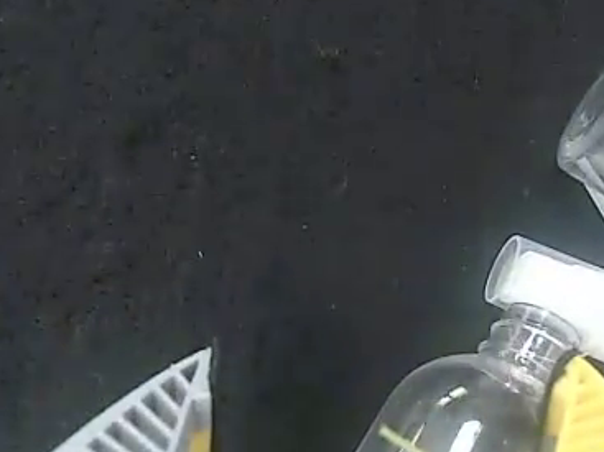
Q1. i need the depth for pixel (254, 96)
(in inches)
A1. 8 in

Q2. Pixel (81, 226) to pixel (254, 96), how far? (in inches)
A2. 2 in

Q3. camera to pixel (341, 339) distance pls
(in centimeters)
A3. 18 cm

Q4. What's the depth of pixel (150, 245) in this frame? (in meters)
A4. 0.18 m

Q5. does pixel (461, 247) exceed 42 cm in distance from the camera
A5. Nope

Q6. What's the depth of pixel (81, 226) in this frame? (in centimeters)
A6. 18 cm

